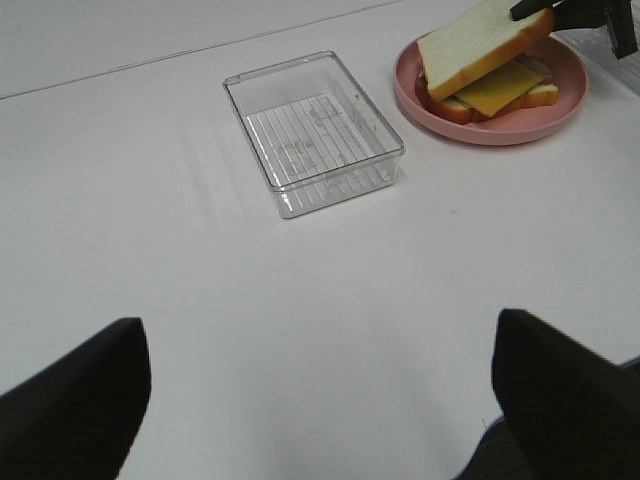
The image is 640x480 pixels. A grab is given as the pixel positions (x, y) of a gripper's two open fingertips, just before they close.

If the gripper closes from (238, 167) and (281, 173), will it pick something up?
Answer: No

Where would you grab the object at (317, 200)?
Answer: [[231, 162], [273, 151]]

